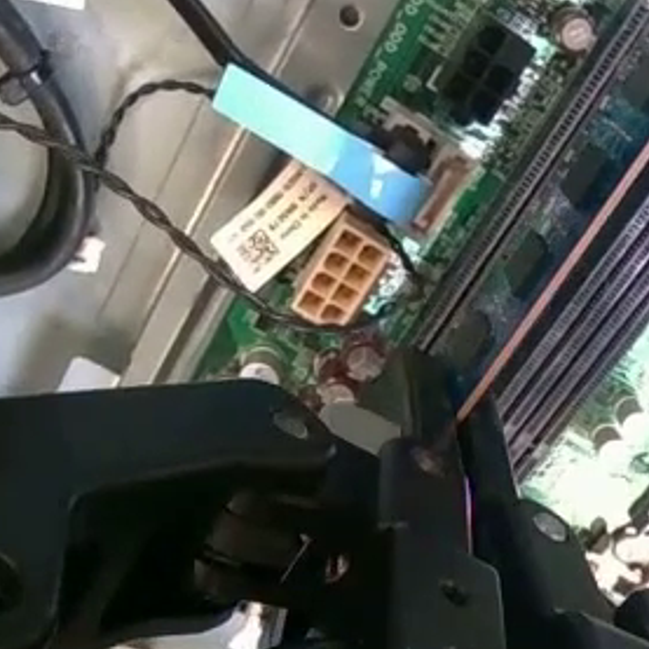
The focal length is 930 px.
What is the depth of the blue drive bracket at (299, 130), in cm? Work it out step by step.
Physical size ≈ 3.5 cm
Endpoints: (221, 80), (418, 207)
Size in pixels = sqrt((418 - 221)^2 + (207 - 80)^2) = 234 px
Depth = focal length * physical size / size in pixels = 930 * 3.5 / 234 = 13.9 cm
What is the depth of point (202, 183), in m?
0.17
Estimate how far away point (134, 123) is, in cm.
17.0
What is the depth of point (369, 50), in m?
0.16
